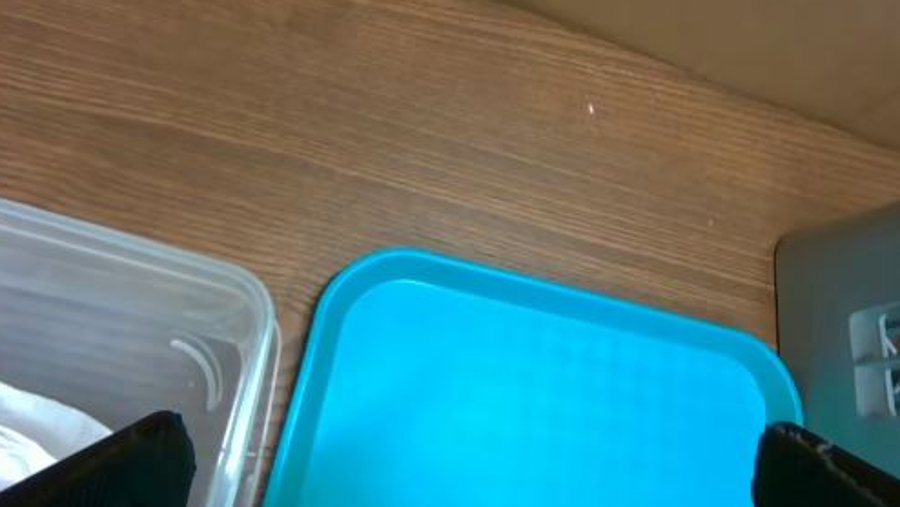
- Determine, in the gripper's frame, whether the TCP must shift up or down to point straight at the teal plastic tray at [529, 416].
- Down.
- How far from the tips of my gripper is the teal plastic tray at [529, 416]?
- 24.8 centimeters.
